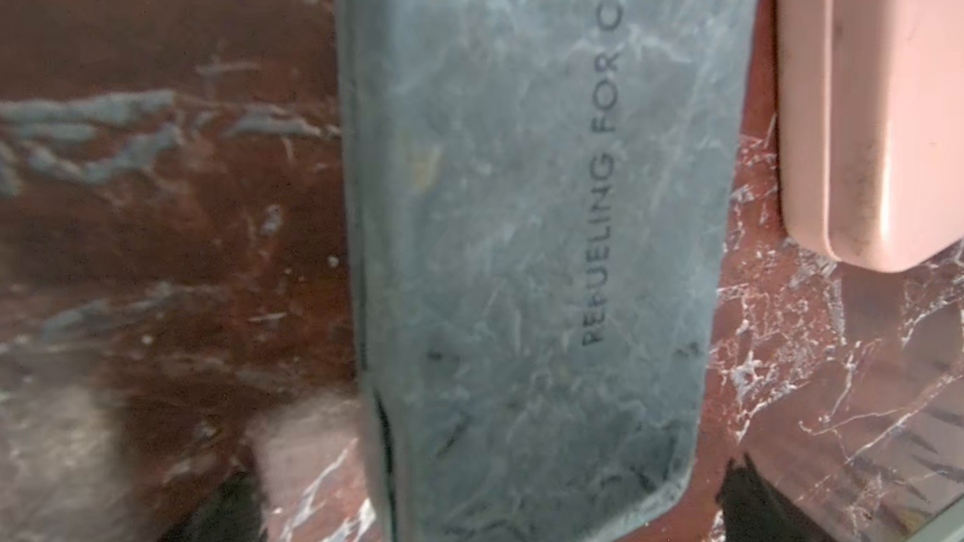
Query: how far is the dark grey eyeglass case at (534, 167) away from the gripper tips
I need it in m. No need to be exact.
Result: 0.06 m.
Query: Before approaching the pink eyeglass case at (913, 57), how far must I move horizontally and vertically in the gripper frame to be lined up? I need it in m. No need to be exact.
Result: 0.09 m right and 0.07 m up.
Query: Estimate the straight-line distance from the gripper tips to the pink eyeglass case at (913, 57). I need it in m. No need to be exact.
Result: 0.13 m.
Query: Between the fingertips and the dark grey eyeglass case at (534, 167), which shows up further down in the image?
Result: The fingertips.
